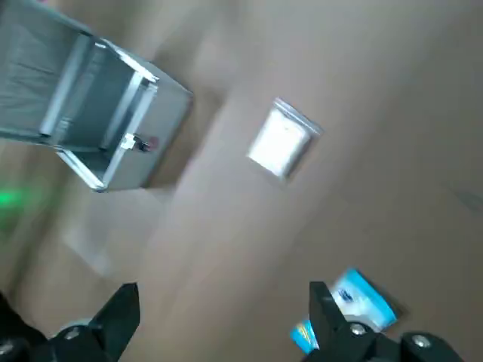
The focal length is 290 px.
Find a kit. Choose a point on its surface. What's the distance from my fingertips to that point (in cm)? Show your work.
Where the fingertips would meet: pixel (226, 284), depth ≈ 15.6 cm
Kit: pixel (106, 133), depth ≈ 67.9 cm
Forward = object depth - fingertip depth = 67.9 - 15.6 = 52.3 cm
Right of the fingertips ≈ -31.0 cm
Down from the fingertips ≈ -17.0 cm
Straight-line distance = √(forward² + right² + down²) = √(52.3² + (-31.0)² + (-17.0)²) = 63.1 cm
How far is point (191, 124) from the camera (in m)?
0.609
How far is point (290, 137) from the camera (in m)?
0.518
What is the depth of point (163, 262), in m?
0.656
